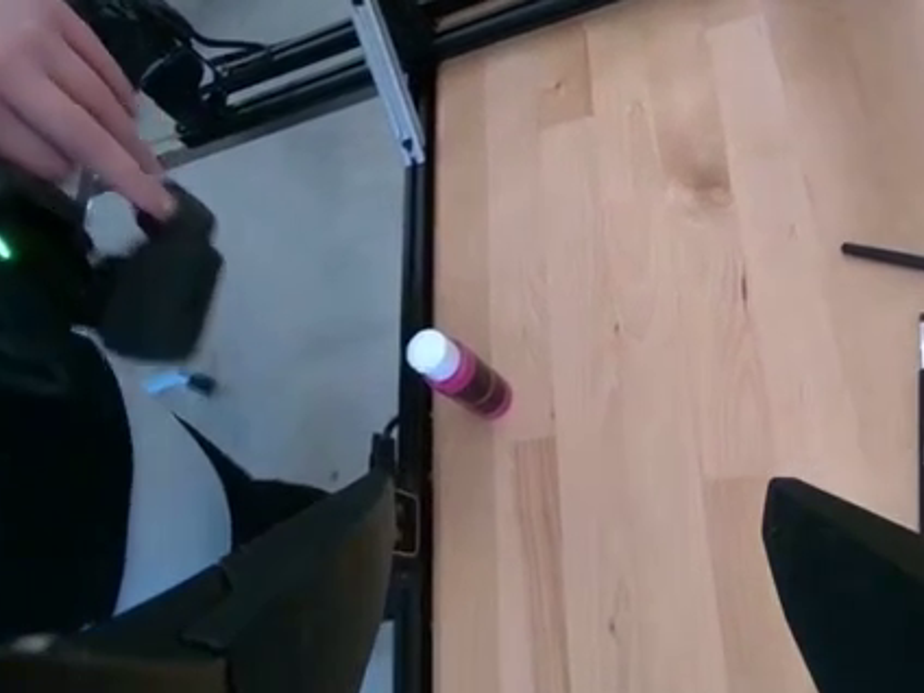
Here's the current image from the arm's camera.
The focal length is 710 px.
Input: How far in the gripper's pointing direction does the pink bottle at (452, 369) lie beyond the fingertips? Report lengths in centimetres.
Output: 31.7 cm
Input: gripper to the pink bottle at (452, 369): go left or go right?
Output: Left
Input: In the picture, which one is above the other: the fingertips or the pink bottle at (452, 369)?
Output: The pink bottle at (452, 369)
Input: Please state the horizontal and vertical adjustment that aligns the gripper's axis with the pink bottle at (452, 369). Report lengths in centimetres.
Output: 5.3 cm to the left, 8.7 cm down
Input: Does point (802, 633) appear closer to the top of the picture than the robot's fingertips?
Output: No
